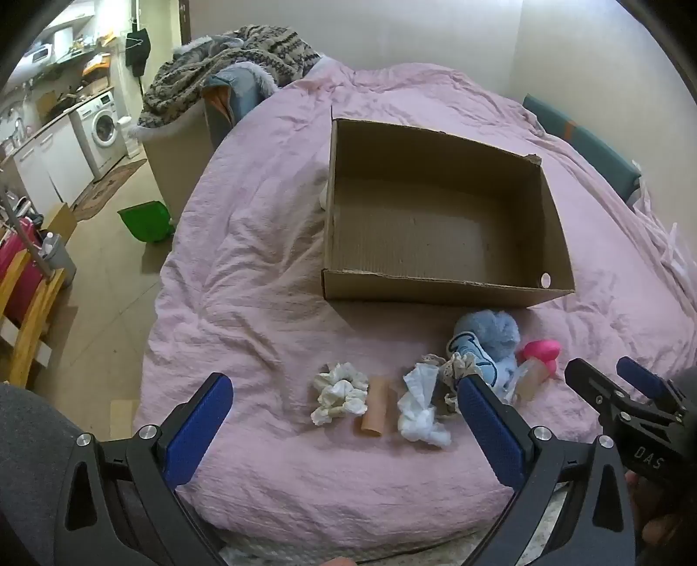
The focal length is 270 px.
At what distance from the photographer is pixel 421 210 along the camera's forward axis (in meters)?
0.346

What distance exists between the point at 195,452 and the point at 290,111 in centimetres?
69.2

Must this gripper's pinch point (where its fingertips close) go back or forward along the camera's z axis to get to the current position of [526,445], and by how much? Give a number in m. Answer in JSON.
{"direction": "back", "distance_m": 0.074}

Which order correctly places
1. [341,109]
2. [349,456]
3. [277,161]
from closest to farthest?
[349,456], [277,161], [341,109]

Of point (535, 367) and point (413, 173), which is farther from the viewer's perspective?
point (413, 173)

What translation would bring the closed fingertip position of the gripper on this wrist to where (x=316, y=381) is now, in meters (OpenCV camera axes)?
(-0.026, 0.041, 0.100)

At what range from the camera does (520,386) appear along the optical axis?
0.214 meters

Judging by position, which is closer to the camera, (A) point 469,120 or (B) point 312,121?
(B) point 312,121

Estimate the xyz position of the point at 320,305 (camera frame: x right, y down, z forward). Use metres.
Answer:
(-0.026, 0.011, 0.287)

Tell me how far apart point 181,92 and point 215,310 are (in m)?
0.735

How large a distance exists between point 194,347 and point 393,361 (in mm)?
210

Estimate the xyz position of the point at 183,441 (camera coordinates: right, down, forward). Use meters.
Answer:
(-0.050, 0.045, 0.063)

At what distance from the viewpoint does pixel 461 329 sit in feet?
0.786

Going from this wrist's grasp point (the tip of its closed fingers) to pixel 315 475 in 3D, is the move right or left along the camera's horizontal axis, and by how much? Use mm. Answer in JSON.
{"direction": "left", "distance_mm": 23}

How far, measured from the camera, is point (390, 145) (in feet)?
0.934

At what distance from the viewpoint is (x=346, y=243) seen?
0.326 meters

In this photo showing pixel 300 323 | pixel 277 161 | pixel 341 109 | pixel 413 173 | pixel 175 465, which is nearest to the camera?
pixel 175 465

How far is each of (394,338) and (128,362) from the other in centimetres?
95.1

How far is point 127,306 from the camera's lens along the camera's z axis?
0.828 metres

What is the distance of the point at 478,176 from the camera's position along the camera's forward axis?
31.9 centimetres

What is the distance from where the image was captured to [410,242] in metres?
0.331

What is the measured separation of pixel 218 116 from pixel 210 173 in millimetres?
196

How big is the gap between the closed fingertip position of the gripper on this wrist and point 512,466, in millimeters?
91

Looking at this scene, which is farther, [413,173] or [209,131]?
[209,131]

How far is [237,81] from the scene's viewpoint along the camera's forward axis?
0.400 m

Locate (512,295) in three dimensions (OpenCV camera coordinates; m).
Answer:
(0.174, 0.000, 0.241)

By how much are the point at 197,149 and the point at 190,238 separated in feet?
1.658
